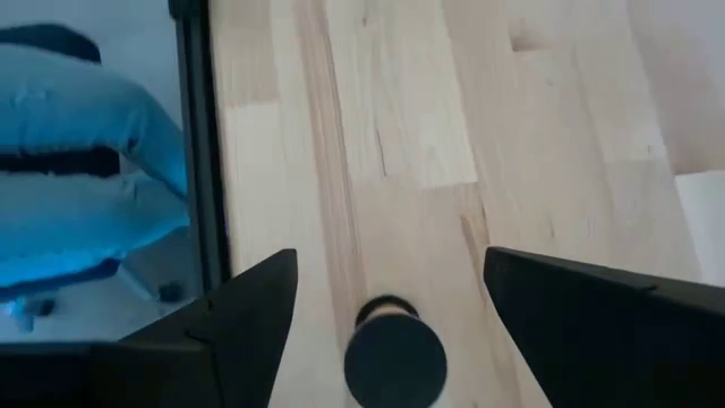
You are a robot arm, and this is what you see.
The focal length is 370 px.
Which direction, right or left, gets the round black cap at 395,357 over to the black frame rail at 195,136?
left

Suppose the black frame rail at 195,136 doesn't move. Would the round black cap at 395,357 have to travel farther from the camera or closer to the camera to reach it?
farther

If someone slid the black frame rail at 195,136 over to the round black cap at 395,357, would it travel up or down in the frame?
down

